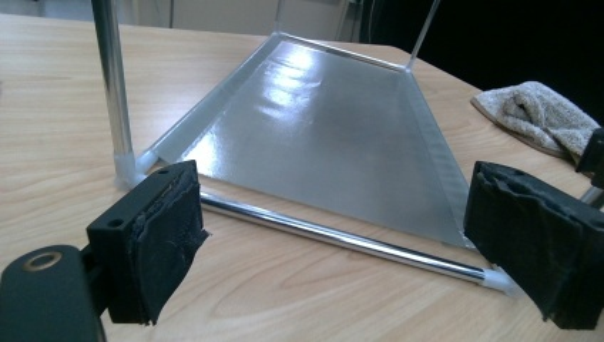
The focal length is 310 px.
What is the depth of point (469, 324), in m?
0.180
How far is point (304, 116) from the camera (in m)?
0.346
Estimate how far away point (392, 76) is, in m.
0.547
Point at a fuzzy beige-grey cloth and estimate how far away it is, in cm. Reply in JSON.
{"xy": [542, 117], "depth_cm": 42.4}
